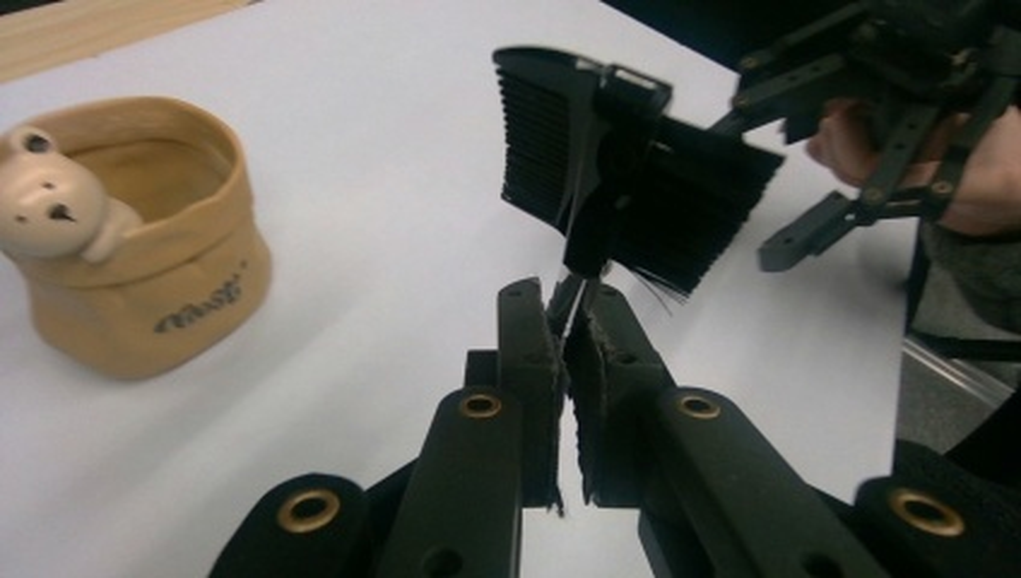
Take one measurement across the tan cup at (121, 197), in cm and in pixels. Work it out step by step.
True size ≈ 10.2 cm
Edge pixels: (97, 102), (165, 371)
Size in pixels = √((165 − 97)² + (371 − 102)²) = 277 px
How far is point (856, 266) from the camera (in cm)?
36.5
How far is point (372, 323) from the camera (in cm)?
25.1
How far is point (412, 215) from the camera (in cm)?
29.6
